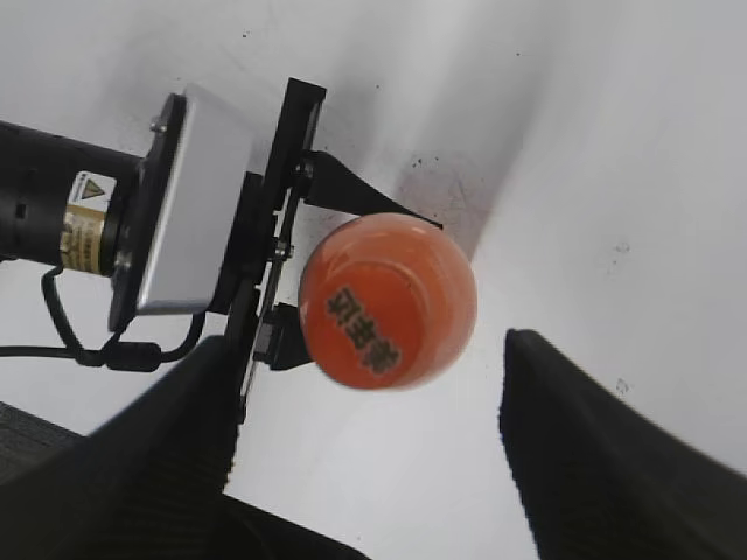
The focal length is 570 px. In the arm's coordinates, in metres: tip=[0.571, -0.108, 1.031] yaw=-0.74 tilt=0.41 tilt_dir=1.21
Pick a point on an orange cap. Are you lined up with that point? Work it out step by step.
Orange cap: at (388, 296)
Spot straight below the gripper: (381, 359)
Gap right in the image ~ 0.001 m
Gap up in the image ~ 0.016 m
Image right, in the arm's axes = (cos(yaw), sin(yaw)) = (cos(-0.74), sin(-0.74)) = (0.738, -0.674)
Image up, in the arm's axes = (-sin(yaw), cos(yaw)) = (0.674, 0.738)
Move = gap right * image right + gap up * image up = 0.001 * (0.738, -0.674) + 0.016 * (0.674, 0.738) = (0.012, 0.011) m
Target = tip + move = (0.571, -0.108) + (0.012, 0.011) = (0.583, -0.097) m
Distance to move = sqrt(0.012**2 + 0.011**2) = 0.016 m
Lined up (within 0.02 m)? 0.016 < 0.02, so yes
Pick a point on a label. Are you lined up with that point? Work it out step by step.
Label: at (89, 198)
Spot straight below the gripper: (381, 359)
Gap right in the image ~ -0.135 m
Gap up in the image ~ 0.046 m
Image right, in the arm's axes = (cos(yaw), sin(yaw)) = (cos(-0.74), sin(-0.74)) = (0.738, -0.674)
Image up, in the arm's axes = (-sin(yaw), cos(yaw)) = (0.674, 0.738)
Move = gap right * image right + gap up * image up = -0.135 * (0.738, -0.674) + 0.046 * (0.674, 0.738) = (-0.069, 0.125) m
Target = tip + move = (0.571, -0.108) + (-0.069, 0.125) = (0.502, 0.017) m
Distance to move = sqrt((-0.069)**2 + 0.125**2) = 0.143 m
Lined up (within 0.02 m)? 0.143 >= 0.02, so no
